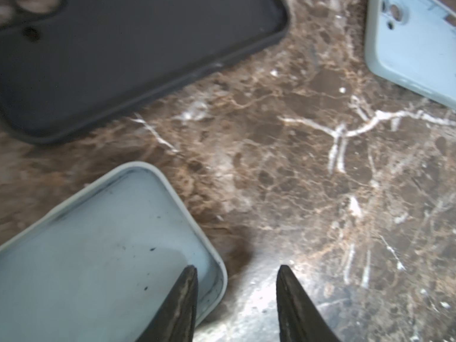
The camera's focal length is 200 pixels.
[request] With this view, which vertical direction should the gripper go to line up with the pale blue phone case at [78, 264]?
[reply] up
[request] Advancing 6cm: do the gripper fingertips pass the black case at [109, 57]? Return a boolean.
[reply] true
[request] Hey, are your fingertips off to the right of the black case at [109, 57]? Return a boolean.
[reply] true
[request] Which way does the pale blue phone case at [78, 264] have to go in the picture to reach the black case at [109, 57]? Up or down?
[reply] up
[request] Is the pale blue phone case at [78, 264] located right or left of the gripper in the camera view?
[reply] left
